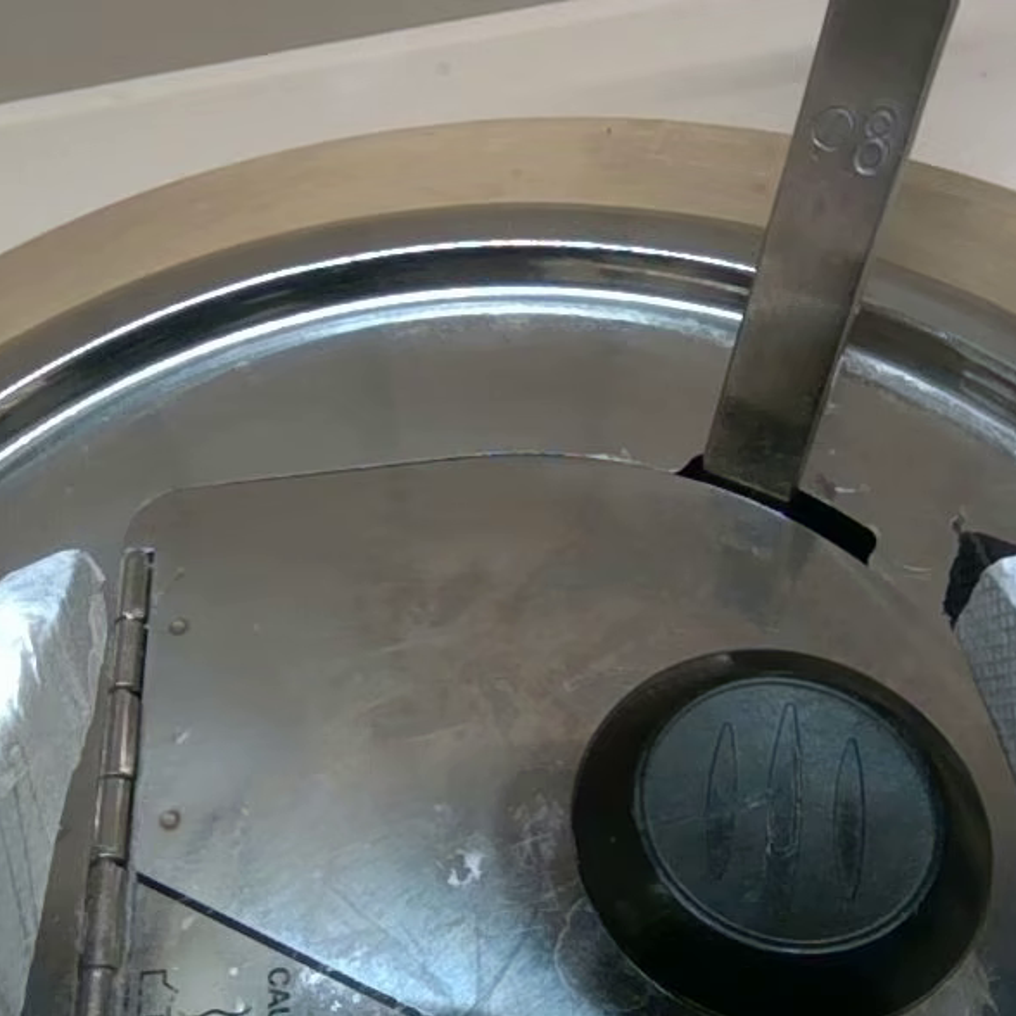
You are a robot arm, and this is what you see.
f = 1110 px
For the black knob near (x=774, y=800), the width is 4.5 centimeters.
